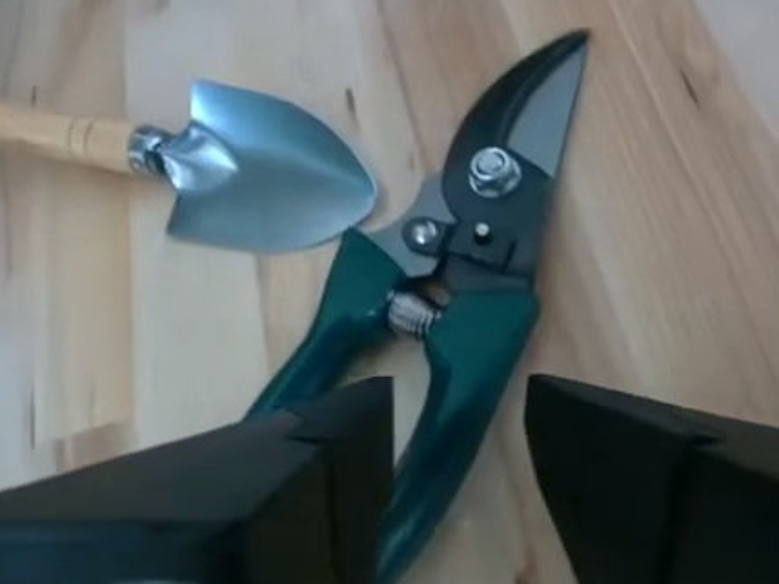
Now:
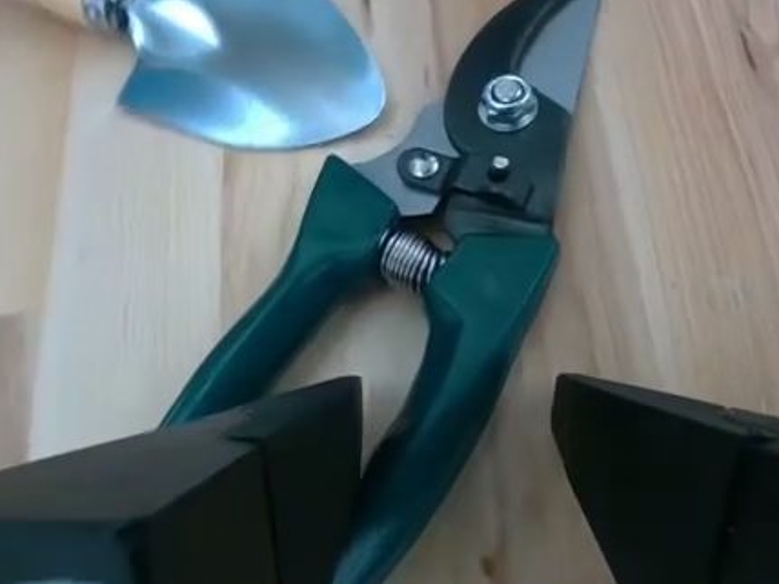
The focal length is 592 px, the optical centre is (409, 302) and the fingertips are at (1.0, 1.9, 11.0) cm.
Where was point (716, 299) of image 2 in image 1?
[688, 318]
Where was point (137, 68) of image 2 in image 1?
[178, 201]
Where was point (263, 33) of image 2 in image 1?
[269, 155]
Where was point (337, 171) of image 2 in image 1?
[353, 242]
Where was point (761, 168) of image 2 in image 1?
[715, 191]
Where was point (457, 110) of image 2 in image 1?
[452, 181]
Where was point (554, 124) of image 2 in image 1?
[536, 187]
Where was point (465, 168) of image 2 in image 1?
[455, 234]
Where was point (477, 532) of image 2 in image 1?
[507, 554]
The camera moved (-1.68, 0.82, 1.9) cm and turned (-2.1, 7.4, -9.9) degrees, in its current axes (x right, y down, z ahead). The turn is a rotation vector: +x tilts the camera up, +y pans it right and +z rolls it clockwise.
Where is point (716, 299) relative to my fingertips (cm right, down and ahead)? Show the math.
In image 1: (688, 318)
Lens distortion: small
Without the rotation = (688, 318) rotated by (2.1, -7.4, 9.9) degrees = (595, 335)
Shift in x = 595 - 716 = -121 px
Pixels from centre = 595 - 409 = 186 px
Depth = (focal length × move right - pixels from centre × move ahead) / shift = (592 × (-1.68) - 186 × 1.9) / (-121) = (-994.56 - 353.4) / (-121) = -1347.96 / (-121) = 11.1 cm
Right of the camera = (x - centre x) × depth / focal length = (716 - 409) × 11.1 / 592 = 5.8 cm
Down from the camera = (y - centre y) × depth / focal length = (299 - 302) × 11.1 / 592 = -0.1 cm
From the fingertips = (right, down, depth) - fingertips = (5.8, -0.1, 11.1) - (1.0, 1.9, 11.0) = (4.8, -2.0, 0.1) cm
Between the fingers? maybe
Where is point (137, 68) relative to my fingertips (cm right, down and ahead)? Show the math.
In image 1: (178, 201)
Lens distortion: small
Without the rotation = (178, 201) rotated by (2.1, -7.4, 9.9) degrees = (107, 124)
Shift in y = 124 - 68 = 56 px
Pixels from centre = 124 - 302 = -178 px
Depth = (focal length × move down - pixels from centre × move ahead) / shift = (592 × 0.82 - (-178) × 1.9) / 56 = (485.44 - (-338.2)) / 56 = 823.64 / 56 = 14.7 cm
Right of the camera = (x - centre x) × depth / focal length = (137 - 409) × 14.7 / 592 = -6.8 cm
Down from the camera = (y - centre y) × depth / focal length = (68 - 302) × 14.7 / 592 = -5.8 cm
From the fingertips = (right, down, depth) - fingertips = (-6.8, -5.8, 14.7) - (1.0, 1.9, 11.0) = (-7.8, -7.7, 3.7) cm
Between the fingers? no
